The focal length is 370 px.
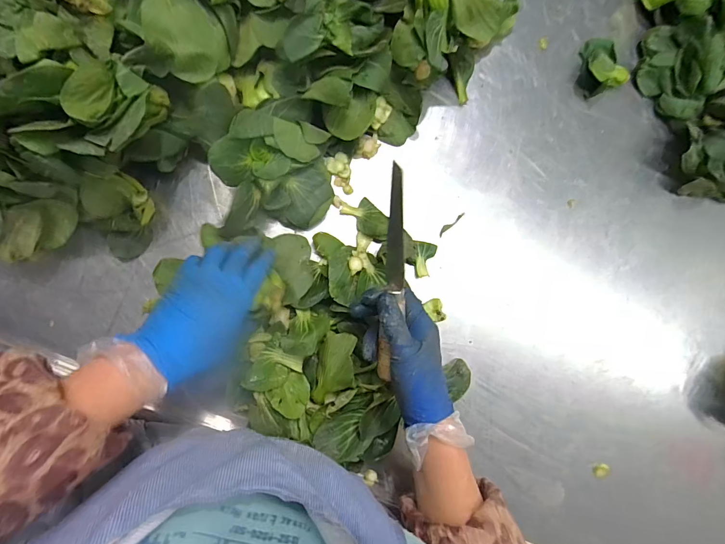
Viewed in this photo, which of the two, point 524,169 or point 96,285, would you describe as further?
point 524,169

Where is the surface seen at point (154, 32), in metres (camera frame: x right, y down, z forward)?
(-0.182, -0.210, 0.327)

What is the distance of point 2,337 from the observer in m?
0.40

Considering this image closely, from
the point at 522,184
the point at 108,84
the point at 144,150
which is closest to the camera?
the point at 108,84

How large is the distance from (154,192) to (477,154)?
0.39 metres

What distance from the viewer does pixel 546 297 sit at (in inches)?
18.39

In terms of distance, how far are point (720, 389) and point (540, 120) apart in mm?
426

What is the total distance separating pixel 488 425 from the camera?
0.45 metres

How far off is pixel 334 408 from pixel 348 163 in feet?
0.92

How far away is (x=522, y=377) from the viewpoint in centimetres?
46.0

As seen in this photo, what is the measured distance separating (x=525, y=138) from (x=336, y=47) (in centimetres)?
26.2

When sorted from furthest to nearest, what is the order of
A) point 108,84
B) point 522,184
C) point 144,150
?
point 522,184 > point 144,150 > point 108,84

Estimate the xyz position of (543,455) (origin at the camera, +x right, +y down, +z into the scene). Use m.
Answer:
(0.223, 0.225, 0.458)

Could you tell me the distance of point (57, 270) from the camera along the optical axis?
0.41 meters

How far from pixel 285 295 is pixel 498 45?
1.331 ft

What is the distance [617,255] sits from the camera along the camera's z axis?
1.561ft

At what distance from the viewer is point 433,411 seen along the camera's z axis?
0.33 m

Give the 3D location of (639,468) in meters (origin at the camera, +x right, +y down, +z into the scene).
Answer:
(0.345, 0.245, 0.464)

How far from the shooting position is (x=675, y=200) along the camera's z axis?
0.49 meters

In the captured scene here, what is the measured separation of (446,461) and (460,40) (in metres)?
0.47

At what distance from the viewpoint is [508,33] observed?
468 mm

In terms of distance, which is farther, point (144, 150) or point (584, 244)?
point (584, 244)

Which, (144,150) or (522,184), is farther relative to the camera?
(522,184)
